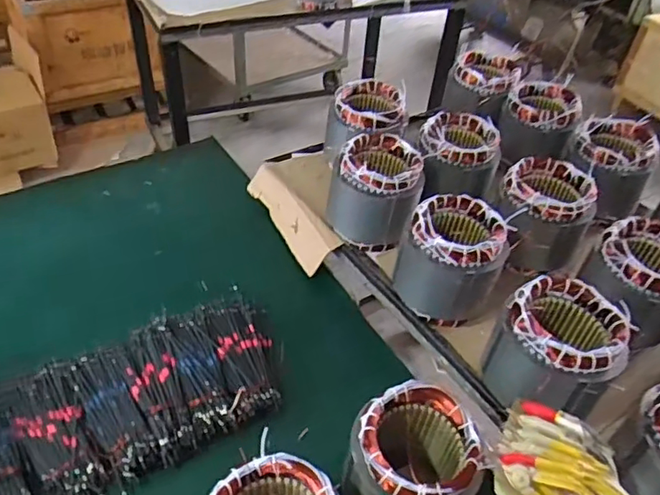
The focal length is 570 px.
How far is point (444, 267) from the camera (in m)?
0.796
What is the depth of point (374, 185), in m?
0.923
